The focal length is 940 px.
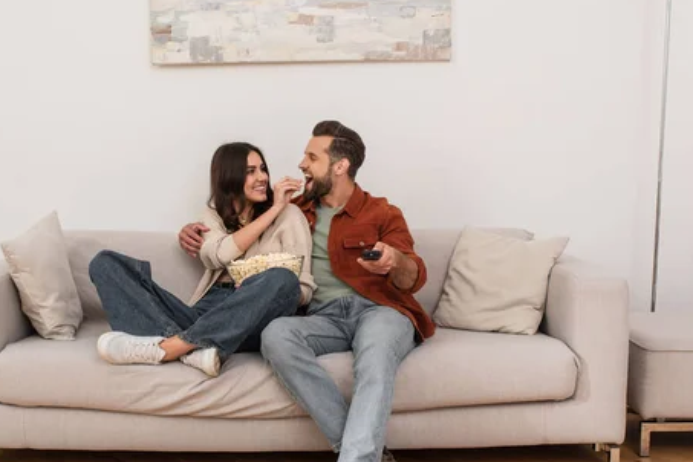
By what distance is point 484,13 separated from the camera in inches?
147

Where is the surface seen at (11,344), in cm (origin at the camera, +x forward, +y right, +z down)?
(291, -105, 36)

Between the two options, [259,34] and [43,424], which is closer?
[43,424]

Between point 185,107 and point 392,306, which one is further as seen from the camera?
point 185,107

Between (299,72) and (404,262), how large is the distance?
45.7 inches

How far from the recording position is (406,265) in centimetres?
288

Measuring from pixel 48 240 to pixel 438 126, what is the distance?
5.15ft

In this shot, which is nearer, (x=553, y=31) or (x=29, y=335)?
(x=29, y=335)

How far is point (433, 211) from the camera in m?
3.78

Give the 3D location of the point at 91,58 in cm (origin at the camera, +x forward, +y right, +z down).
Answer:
(370, -100, -68)

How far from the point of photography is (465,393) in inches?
111

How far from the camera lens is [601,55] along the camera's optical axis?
377 cm

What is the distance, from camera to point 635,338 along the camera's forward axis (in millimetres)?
3127

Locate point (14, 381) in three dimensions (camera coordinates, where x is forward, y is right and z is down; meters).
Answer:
(2.79, -0.99, 0.45)

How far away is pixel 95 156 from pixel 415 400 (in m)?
1.71

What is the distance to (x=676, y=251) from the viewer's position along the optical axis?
3.85m

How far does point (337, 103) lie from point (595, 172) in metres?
1.07

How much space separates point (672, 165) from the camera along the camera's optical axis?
383 cm

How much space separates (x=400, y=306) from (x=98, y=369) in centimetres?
95

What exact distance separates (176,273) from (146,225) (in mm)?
477

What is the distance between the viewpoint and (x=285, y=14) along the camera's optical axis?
3.67 m
